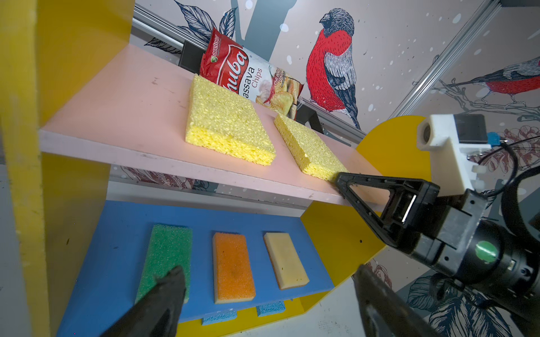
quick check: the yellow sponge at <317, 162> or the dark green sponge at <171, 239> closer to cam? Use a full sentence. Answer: Of the yellow sponge at <317, 162> and the dark green sponge at <171, 239>, nearest the camera position is the yellow sponge.
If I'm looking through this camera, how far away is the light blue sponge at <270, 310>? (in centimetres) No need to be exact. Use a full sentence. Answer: The range from the camera to the light blue sponge at <270, 310> is 47 centimetres.
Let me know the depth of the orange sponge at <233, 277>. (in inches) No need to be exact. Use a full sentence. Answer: The orange sponge at <233, 277> has a depth from the camera of 13 inches.
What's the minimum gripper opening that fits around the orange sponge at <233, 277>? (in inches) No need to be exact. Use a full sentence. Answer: The real-world width of the orange sponge at <233, 277> is close to 3 inches.
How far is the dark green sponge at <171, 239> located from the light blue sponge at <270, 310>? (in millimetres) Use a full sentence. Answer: Going straight from the dark green sponge at <171, 239> to the light blue sponge at <270, 310> covers 310 millimetres.
